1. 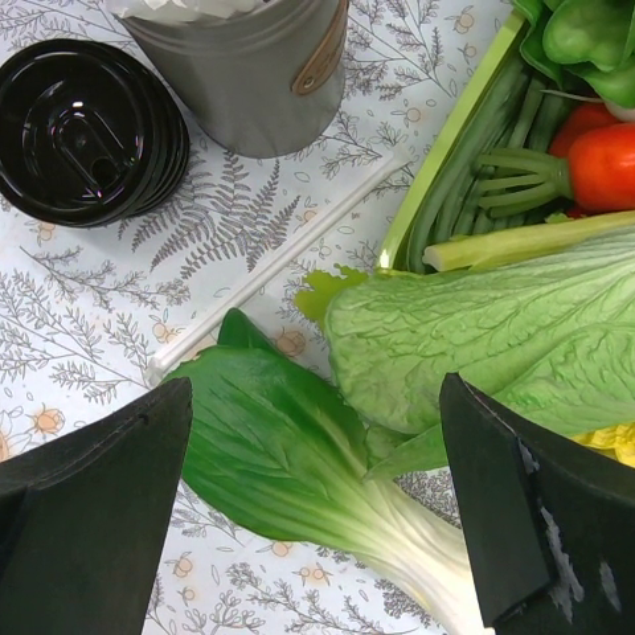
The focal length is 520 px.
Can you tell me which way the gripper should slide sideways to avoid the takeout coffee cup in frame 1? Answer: right
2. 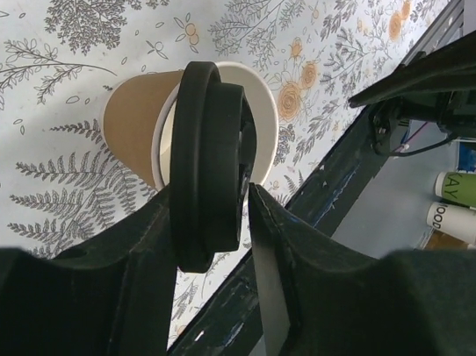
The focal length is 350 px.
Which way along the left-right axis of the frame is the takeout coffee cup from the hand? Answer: left
